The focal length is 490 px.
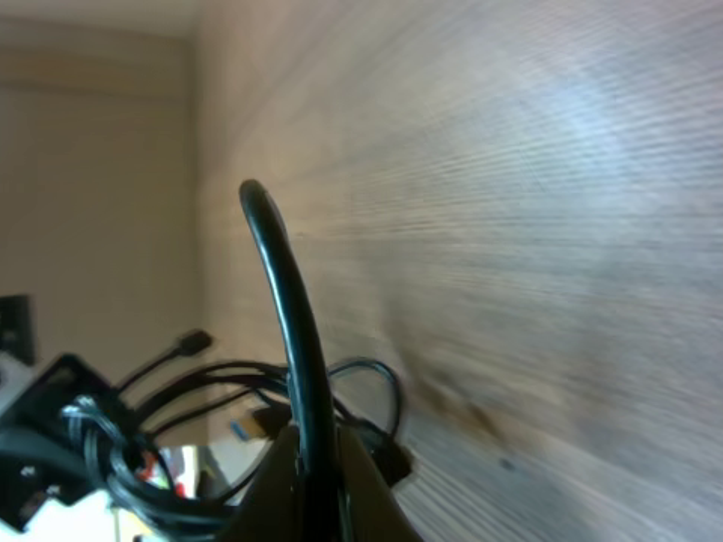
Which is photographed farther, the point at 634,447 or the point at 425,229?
the point at 425,229

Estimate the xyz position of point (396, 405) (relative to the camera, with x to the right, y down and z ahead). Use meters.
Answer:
(0.021, 0.083, 0.303)

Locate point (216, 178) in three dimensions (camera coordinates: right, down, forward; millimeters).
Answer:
(-224, -142, 734)

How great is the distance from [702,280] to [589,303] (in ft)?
0.12

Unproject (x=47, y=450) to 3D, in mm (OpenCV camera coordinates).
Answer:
(-177, 102, 260)

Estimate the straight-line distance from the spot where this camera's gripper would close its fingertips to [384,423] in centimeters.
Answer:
23.4

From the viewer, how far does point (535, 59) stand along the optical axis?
0.643 ft

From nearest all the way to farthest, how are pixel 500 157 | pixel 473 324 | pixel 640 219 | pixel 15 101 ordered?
pixel 640 219, pixel 500 157, pixel 473 324, pixel 15 101

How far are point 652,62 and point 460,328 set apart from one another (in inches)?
5.34

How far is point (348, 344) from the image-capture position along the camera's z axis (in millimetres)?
359

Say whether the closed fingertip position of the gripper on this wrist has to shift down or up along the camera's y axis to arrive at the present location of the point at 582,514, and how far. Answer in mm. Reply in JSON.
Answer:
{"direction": "down", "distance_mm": 57}

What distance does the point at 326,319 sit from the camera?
0.39 metres

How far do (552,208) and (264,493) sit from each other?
0.539ft

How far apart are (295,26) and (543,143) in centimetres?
29.7

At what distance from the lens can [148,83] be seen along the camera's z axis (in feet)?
2.85

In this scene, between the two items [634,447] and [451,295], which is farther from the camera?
[451,295]

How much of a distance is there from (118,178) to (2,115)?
8.13 inches

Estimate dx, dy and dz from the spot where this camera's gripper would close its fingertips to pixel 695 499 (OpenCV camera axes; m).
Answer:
(0.108, 0.034, 0.060)

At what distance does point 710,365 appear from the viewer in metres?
0.15

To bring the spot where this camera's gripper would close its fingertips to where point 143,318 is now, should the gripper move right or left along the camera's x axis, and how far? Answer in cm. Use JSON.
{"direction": "left", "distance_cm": 39.6}

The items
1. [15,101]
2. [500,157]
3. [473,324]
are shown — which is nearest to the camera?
[500,157]

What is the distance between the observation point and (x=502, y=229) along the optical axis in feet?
0.71

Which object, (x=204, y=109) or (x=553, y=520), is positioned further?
(x=204, y=109)

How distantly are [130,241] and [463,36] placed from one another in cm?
78.9

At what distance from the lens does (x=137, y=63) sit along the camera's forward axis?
2.819ft

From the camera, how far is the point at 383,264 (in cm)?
30.8

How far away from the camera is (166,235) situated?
89.1cm
